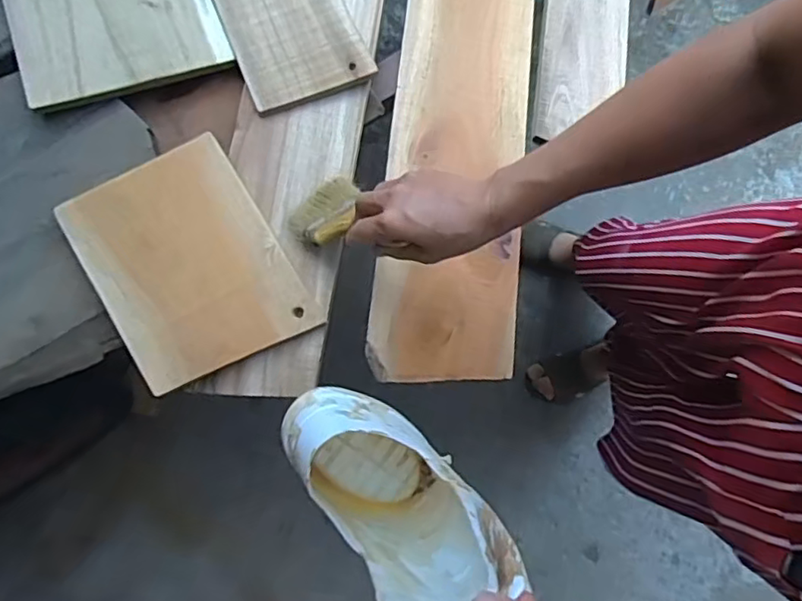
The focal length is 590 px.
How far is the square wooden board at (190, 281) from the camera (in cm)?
61.4
